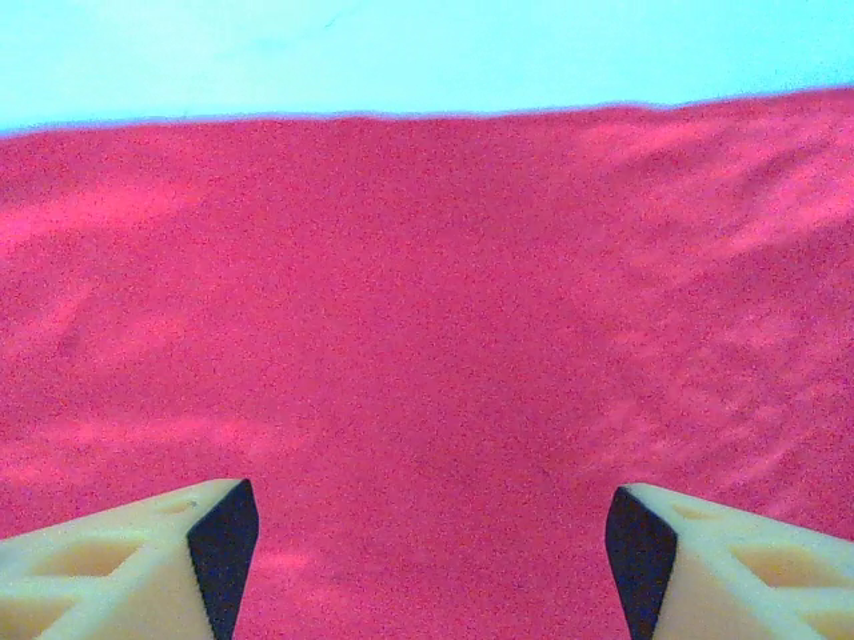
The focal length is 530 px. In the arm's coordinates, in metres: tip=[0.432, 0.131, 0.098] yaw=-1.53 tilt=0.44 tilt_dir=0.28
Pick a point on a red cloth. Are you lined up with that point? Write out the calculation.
Red cloth: at (443, 330)
Going straight down, the gripper lands at: (457, 411)
Offset right in the image ≈ -0.005 m
Offset up in the image ≈ 0.027 m
Image right, in the arm's axes = (cos(yaw), sin(yaw)) = (cos(-1.53), sin(-1.53)) = (0.041, -0.999)
Image up, in the arm's axes = (-sin(yaw), cos(yaw)) = (0.999, 0.041)
Move = offset right × image right + offset up × image up = -0.005 × (0.041, -0.999) + 0.027 × (0.999, 0.041) = (0.027, 0.006) m
New position = tip + move = (0.432, 0.131) + (0.027, 0.006) = (0.459, 0.137) m
Length of the move = √(0.027² + 0.006²) = 0.028 m
Lined up (within 0.02 m)? 0.028 ≥ 0.02, so no
